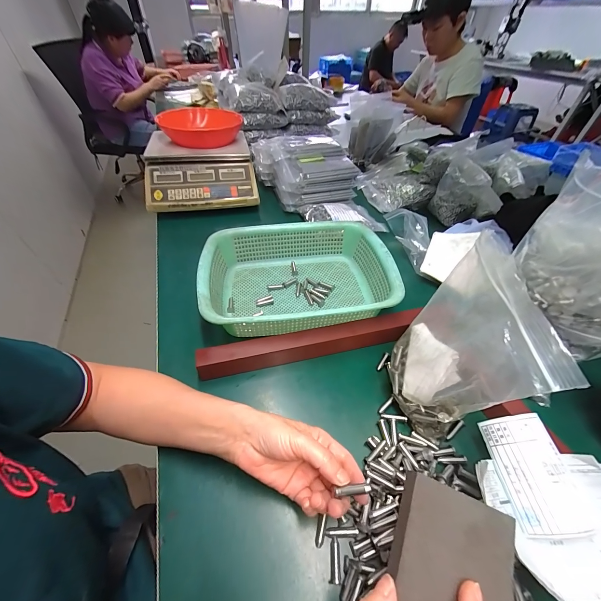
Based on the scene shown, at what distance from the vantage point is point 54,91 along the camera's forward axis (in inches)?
55.77

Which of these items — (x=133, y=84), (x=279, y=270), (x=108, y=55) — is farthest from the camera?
(x=133, y=84)

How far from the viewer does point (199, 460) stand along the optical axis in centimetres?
29.0

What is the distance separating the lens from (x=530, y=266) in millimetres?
309

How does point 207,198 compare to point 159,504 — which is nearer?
point 159,504

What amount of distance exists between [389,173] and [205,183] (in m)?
0.516

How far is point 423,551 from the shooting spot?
18.3 cm

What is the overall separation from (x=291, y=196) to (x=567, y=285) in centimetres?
53.3

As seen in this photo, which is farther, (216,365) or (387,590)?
(216,365)

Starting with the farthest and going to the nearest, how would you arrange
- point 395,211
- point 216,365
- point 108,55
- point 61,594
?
point 108,55, point 395,211, point 216,365, point 61,594

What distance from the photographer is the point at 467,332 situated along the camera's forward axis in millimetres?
252

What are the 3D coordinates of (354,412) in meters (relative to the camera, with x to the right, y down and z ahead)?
(0.068, 0.142, 0.341)

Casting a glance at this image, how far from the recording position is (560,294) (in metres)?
0.290

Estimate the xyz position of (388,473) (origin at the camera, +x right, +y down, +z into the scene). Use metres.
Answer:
(0.091, 0.178, 0.277)

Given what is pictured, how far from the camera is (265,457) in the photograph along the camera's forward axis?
0.249 metres

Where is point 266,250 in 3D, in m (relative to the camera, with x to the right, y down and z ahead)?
(-0.066, -0.095, 0.511)

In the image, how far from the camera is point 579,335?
29.7 centimetres

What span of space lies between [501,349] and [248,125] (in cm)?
94.0

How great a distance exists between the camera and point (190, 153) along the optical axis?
64.1 cm

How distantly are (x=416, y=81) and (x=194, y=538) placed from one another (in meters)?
1.824

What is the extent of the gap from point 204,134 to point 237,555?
755mm

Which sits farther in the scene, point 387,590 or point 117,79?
point 117,79

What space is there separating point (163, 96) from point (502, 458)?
1.853m
